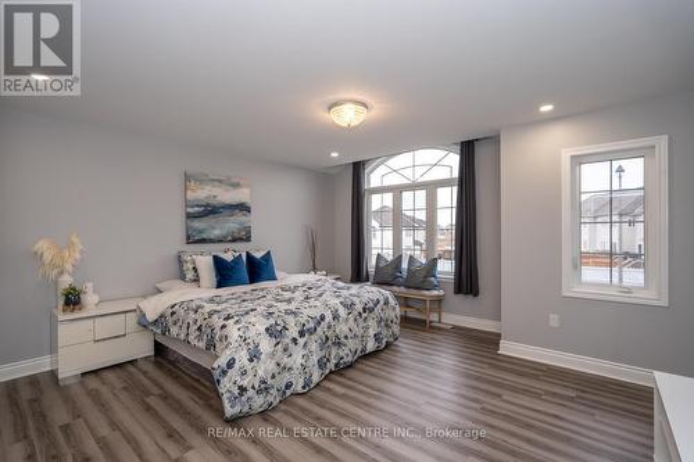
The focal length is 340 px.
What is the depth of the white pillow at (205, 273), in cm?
393.8
